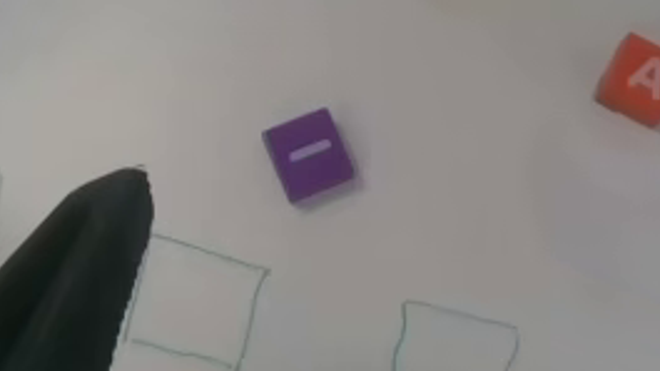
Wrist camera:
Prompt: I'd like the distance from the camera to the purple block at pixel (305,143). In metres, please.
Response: 0.333 metres

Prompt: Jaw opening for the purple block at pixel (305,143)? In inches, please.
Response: 1.1 inches

